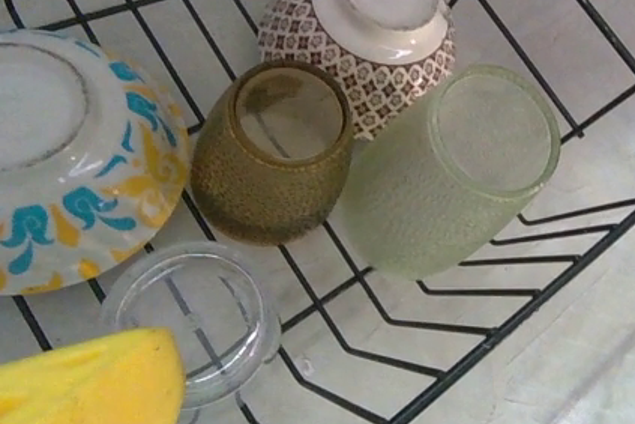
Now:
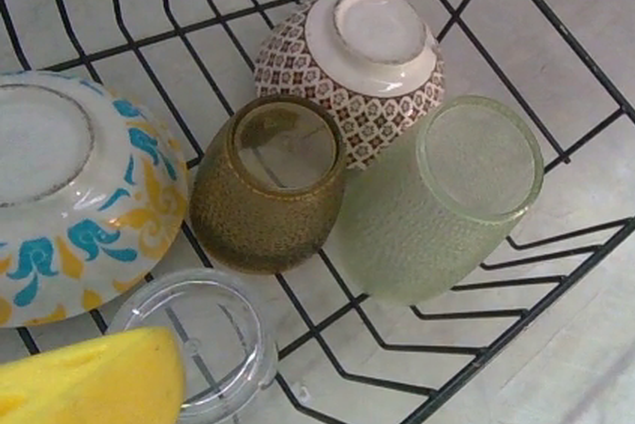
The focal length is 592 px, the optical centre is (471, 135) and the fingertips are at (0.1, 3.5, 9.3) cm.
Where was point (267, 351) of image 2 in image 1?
[270, 326]
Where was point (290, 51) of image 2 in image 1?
[295, 15]
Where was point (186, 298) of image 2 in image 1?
[187, 270]
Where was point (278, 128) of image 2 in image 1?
[282, 95]
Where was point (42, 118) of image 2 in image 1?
[35, 79]
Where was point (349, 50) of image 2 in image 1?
[357, 14]
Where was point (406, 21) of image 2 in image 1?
out of view
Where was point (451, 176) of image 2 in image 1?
[463, 149]
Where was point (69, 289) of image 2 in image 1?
[66, 258]
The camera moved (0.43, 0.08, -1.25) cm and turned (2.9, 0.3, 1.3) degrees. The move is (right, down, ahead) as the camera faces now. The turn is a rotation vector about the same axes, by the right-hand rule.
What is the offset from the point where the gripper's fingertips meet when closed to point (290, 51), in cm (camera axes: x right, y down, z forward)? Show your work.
Same point in image 1: (295, 15)
Lens distortion: small
Corrected for the turn = (295, 15) rotated by (-2.9, -0.3, -1.3) degrees = (291, 50)
Disparity in x = 291 - 290 = 1 px, too small to triangulate
Estimated depth ~ 31.7 cm
Right of the camera = (x - centre x) * depth / focal length = (290 - 471) * 31.7 / 592 = -9.7 cm
Down from the camera = (y - centre y) * depth / focal length = (51 - 135) * 31.7 / 592 = -4.5 cm
From the fingertips = (right, down, depth) - fingertips = (-9.7, -4.5, 31.7) - (0.1, 3.5, 9.3) = (-9.8, -8.0, 22.4) cm
Between the fingers? no
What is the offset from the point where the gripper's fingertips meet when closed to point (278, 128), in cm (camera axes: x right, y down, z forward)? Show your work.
Same point in image 1: (282, 95)
Lens distortion: small
Corrected for the turn = (282, 95) rotated by (-2.9, -0.3, -1.3) degrees = (278, 129)
Disparity in y = 129 - 128 = 1 px, too small to triangulate
Estimated depth ~ 25.3 cm
Right of the camera = (x - centre x) * depth / focal length = (278 - 471) * 25.3 / 592 = -8.2 cm
Down from the camera = (y - centre y) * depth / focal length = (128 - 135) * 25.3 / 592 = -0.3 cm
From the fingertips = (right, down, depth) - fingertips = (-8.2, -0.3, 25.3) - (0.1, 3.5, 9.3) = (-8.3, -3.8, 16.0) cm
Between the fingers? no
